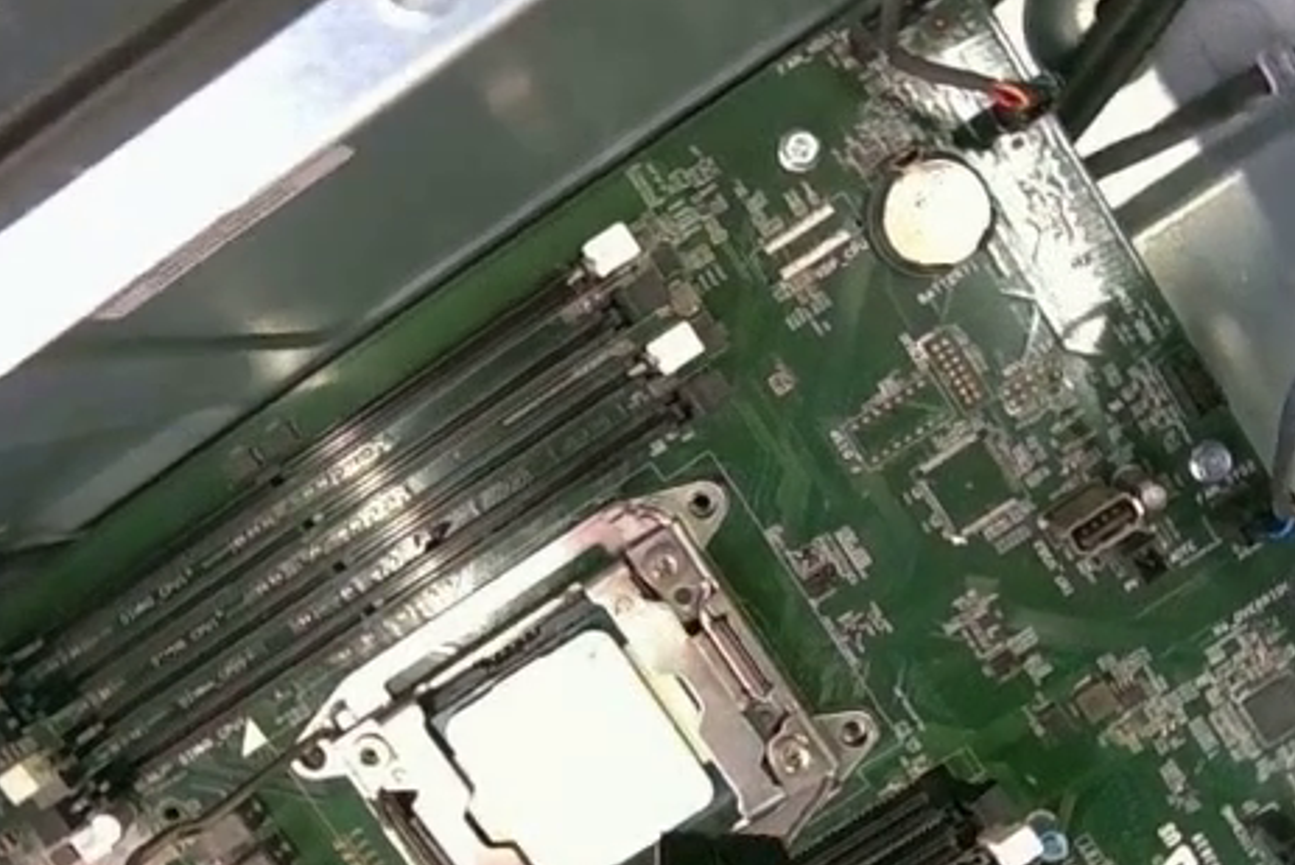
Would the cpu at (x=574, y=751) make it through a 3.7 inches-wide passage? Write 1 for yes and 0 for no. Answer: 1
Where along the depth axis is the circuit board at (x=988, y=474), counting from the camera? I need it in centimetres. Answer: 21.9 centimetres
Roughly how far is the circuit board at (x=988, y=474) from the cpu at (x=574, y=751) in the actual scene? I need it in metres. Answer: 0.098 metres
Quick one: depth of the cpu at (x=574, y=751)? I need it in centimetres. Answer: 21.8 centimetres
